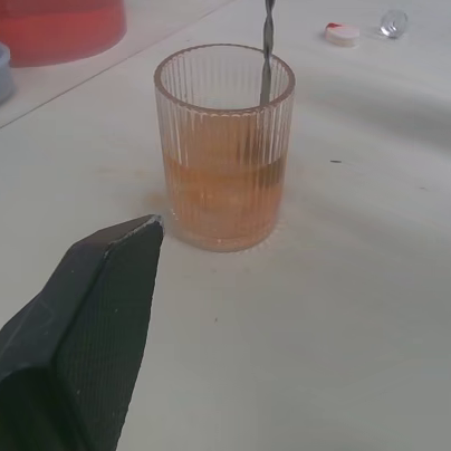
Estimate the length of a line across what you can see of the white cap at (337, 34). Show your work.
True span: about 3.6 cm
Edge pixels: (324, 32), (359, 38)
Span in pixels = sqrt((359 - 324)^2 + (38 - 32)^2) = 36 px
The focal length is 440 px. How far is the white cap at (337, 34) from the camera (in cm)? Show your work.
Distance from the camera = focal length * true span / span in pixels = 440 * 3.6 / 36 = 44.0 cm
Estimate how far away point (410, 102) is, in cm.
38.0
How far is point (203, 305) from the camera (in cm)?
22.0
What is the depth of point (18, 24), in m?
0.356
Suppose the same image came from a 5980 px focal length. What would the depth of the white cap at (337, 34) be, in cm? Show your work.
Distance from the camera = focal length * true span / span in pixels = 5980 * 3.6 / 36 = 598.0 cm
